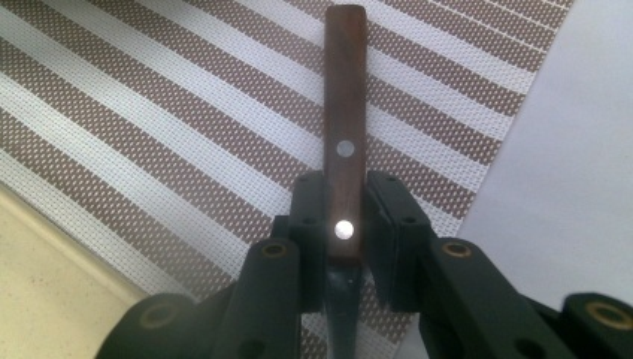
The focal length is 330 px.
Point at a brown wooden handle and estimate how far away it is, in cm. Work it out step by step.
Pixel: (345, 18)
Edge pixels: (324, 133), (364, 134)
Apparent size = √((364 − 324)² + (134 − 133)²) = 40 px
Real size ≈ 1.2 cm
Depth = focal length × real size ÷ apparent size = 330 × 1.2 ÷ 40 = 9.9 cm
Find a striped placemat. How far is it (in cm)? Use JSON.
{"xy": [161, 93], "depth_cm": 12.6}
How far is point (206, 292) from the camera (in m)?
0.105
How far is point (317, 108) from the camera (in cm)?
12.3
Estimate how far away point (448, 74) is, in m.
0.126
